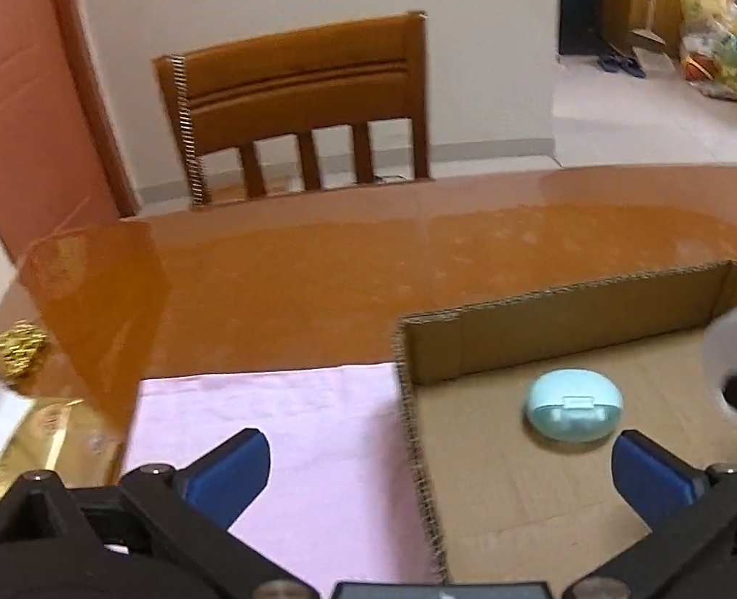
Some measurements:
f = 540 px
**Camera-to-surface at (313, 127) range?**
758 mm.

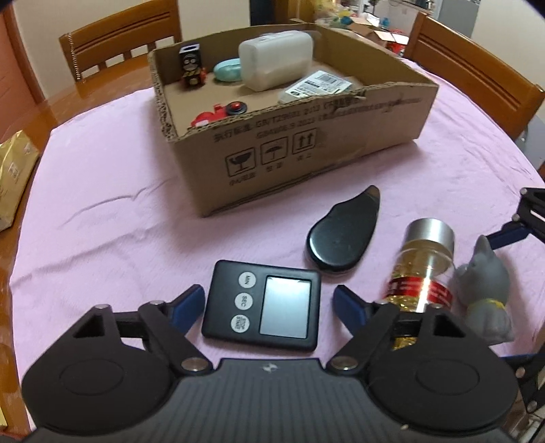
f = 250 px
**Camera-to-black teardrop-shaped case near (344, 235) range?**
162 mm.

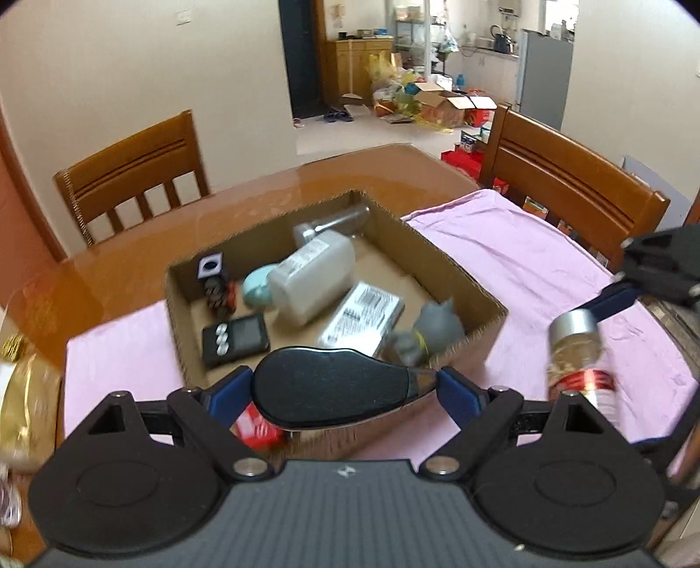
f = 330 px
**Camera-to-open cardboard box near (459, 279) range?**
284 mm.

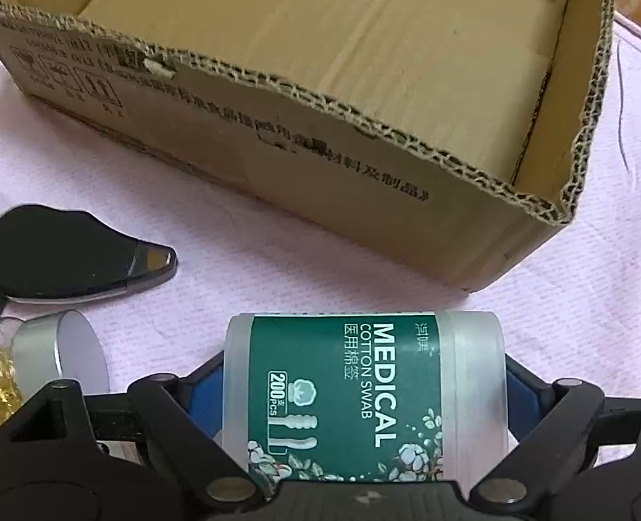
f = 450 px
**Camera-to-frosted cotton swab container near (365, 395) range?**
111 mm.

